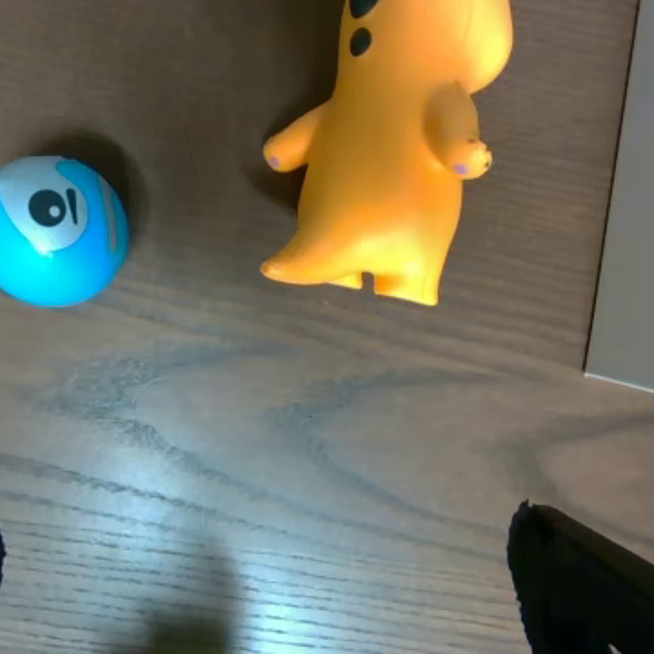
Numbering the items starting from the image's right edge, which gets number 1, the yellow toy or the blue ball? the yellow toy
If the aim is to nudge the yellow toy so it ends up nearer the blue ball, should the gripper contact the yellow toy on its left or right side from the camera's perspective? right
